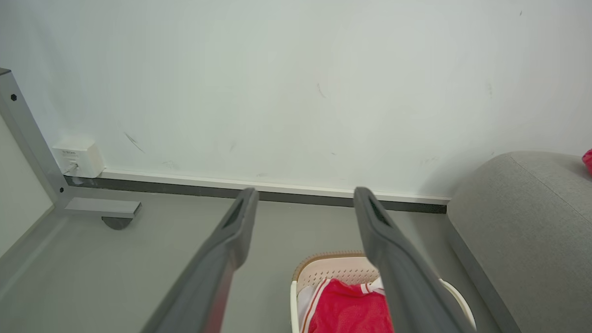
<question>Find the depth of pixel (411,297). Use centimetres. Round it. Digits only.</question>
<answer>6</answer>
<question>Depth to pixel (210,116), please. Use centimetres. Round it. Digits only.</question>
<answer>63</answer>
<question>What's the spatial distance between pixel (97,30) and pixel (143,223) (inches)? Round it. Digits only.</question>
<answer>19</answer>
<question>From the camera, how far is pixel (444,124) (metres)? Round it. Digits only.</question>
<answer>0.66</answer>
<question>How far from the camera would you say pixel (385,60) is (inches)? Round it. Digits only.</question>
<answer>22</answer>
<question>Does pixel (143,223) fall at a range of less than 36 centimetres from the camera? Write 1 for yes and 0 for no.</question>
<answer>0</answer>
